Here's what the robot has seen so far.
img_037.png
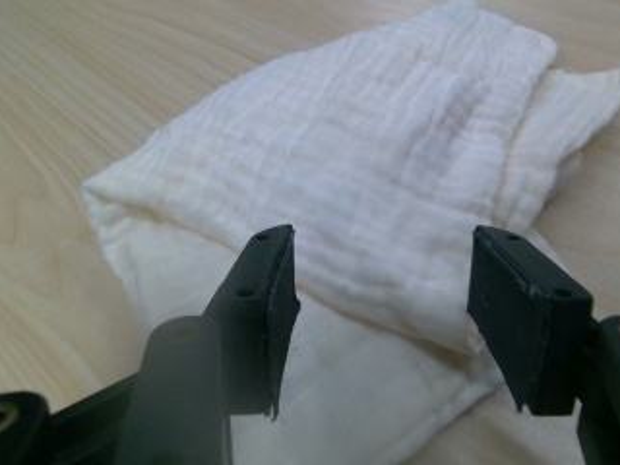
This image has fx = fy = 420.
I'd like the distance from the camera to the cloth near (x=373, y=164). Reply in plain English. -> Its depth is about 127 millimetres.
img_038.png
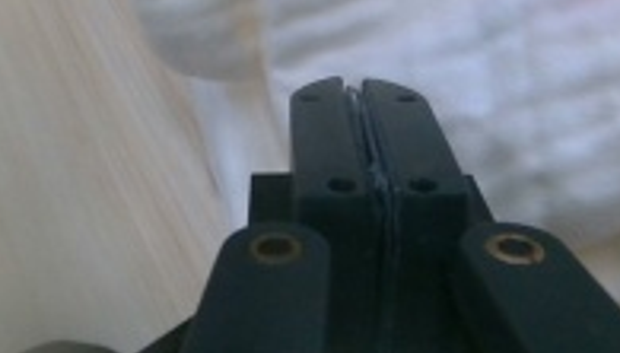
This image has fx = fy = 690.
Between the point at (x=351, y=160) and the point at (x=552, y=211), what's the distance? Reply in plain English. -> Roughly 30 millimetres in a straight line.
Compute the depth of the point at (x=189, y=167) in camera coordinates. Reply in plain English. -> 135 millimetres from the camera.
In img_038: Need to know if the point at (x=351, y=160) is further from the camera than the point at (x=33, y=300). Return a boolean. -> False
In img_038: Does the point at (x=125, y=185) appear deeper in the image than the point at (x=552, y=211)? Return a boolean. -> True
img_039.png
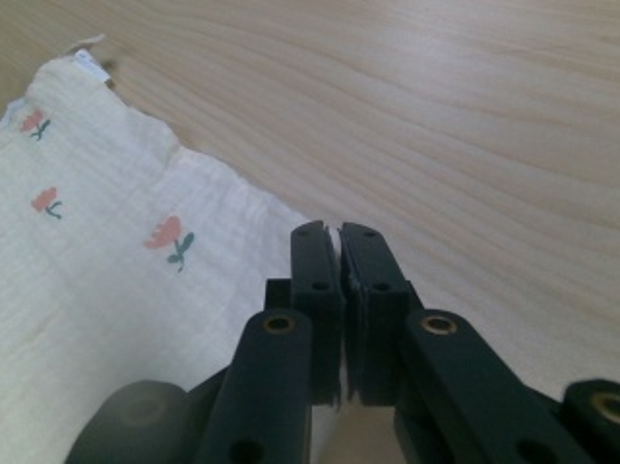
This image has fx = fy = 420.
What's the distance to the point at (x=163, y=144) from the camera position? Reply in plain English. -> That's 203 millimetres.
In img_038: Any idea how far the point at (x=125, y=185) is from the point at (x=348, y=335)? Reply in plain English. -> Approximately 74 millimetres.
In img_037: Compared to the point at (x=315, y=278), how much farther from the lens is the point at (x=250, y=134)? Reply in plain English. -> by 24 millimetres
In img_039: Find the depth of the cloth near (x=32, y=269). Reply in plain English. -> 181 millimetres from the camera.
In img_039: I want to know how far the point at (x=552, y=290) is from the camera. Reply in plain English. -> Looks like 122 millimetres.
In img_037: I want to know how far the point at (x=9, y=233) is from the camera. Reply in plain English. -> That's 189 millimetres.
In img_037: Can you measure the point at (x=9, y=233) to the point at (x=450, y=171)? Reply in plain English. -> They're about 182 millimetres apart.
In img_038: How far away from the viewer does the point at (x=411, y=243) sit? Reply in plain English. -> The depth is 78 millimetres.
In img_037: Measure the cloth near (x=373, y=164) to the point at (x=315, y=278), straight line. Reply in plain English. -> Somewhere around 39 millimetres.
